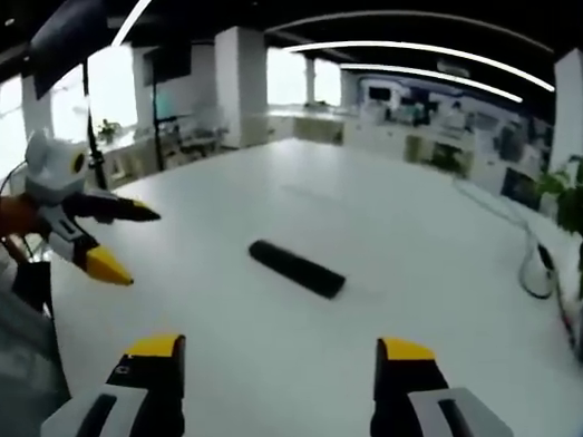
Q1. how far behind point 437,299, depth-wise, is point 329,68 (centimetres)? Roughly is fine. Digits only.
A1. 419

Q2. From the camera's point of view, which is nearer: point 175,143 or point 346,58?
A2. point 175,143

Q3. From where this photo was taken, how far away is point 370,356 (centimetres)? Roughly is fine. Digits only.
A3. 21

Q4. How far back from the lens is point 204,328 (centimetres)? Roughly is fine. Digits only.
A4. 24

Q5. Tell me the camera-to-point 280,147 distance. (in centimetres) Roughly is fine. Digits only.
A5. 105

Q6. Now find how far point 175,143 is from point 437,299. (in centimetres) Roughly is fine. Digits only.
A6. 246

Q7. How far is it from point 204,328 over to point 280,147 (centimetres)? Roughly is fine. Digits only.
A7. 93

